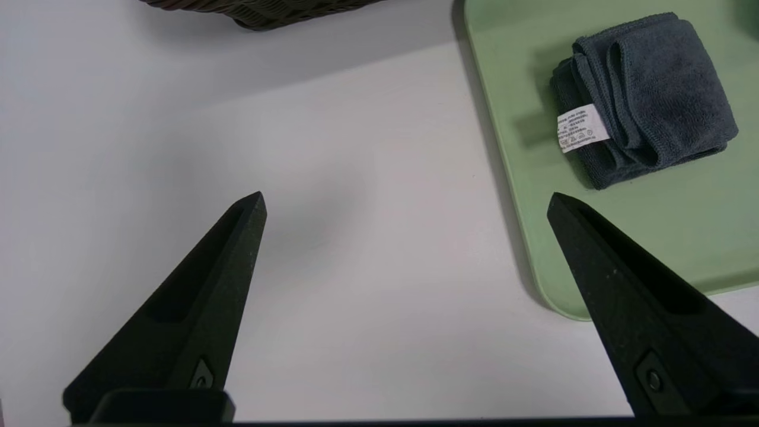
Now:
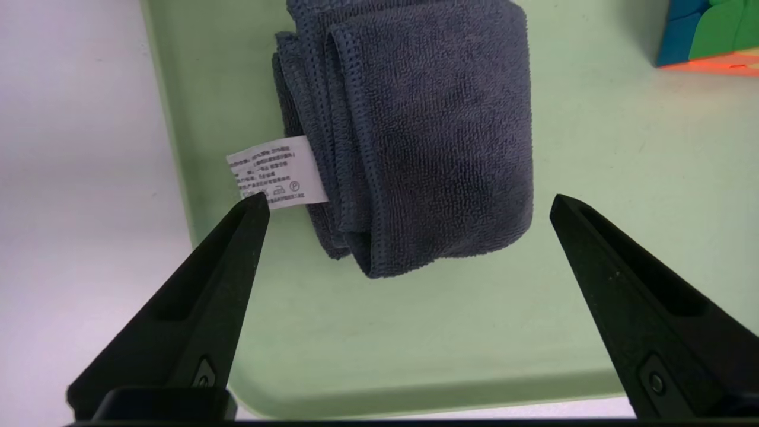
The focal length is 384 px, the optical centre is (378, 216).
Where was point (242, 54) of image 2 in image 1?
[523, 85]
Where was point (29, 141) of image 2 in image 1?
[403, 153]
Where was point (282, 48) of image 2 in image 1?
[577, 62]
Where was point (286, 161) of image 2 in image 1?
[583, 119]
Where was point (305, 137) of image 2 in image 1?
[592, 104]
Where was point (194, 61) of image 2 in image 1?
[497, 93]
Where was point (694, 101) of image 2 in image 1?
out of view
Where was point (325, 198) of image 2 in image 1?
[608, 136]
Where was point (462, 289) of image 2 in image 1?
[689, 204]
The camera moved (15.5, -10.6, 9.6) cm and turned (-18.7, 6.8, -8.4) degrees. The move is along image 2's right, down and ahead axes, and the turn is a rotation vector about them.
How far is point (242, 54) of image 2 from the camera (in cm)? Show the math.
Match in image 1: (523, 85)
Lens distortion: small
Without the rotation = (523, 85) rotated by (18.7, -6.8, 8.4) degrees = (523, -44)
Parallax in x = 523 - 242 = 281 px
Pixels from centre = 523 - 378 = 145 px
Depth = (focal length * move right - pixels from centre * move ahead) / parallax = (384 * 15.5 - 145 * 9.6) / 281 = (5952 - 1392) / 281 = 4560 / 281 = 16.2 cm
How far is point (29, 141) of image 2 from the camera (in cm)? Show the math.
Match in image 1: (403, 153)
Lens distortion: small
Without the rotation = (403, 153) rotated by (18.7, -6.8, 8.4) degrees = (377, 14)
Parallax in x = 377 - 29 = 348 px
Pixels from centre = 377 - 378 = -1 px
Depth = (focal length * move right - pixels from centre * move ahead) / parallax = (384 * 15.5 - (-1) * 9.6) / 348 = (5952 - (-9.6)) / 348 = 5961.6 / 348 = 17.1 cm
